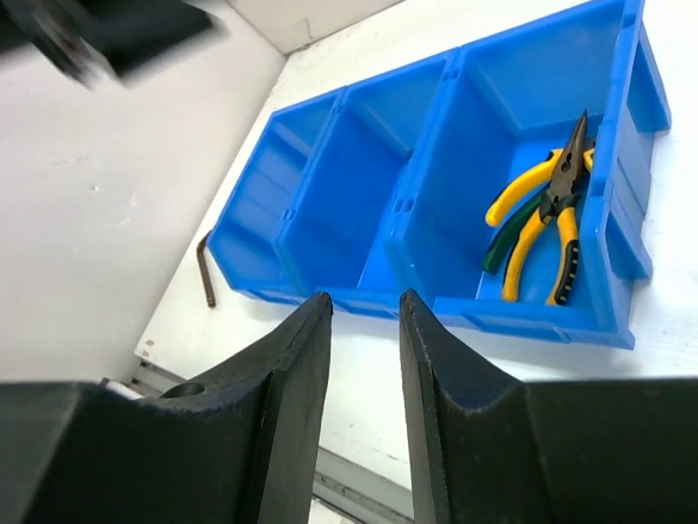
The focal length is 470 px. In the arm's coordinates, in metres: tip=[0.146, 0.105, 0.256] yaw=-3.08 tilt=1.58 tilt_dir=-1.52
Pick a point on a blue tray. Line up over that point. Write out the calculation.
Blue tray: at (374, 214)
Spot straight below the gripper: (612, 464)
Offset right in the image ≈ -0.168 m
Offset up in the image ≈ 0.294 m
Image right, in the arm's axes = (cos(yaw), sin(yaw)) = (cos(-3.08), sin(-3.08)) = (-0.998, -0.062)
Image up, in the arm's axes = (-sin(yaw), cos(yaw)) = (0.062, -0.998)
Move = offset right * image right + offset up * image up = -0.168 * (-0.998, -0.062) + 0.294 * (0.062, -0.998) = (0.186, -0.283) m
New position = tip + move = (0.146, 0.105) + (0.186, -0.283) = (0.332, -0.178) m
Distance to move = sqrt(0.186^2 + (-0.283)^2) = 0.339 m
Lined up before moving (within 0.02 m)? 0.339 >= 0.02, so no
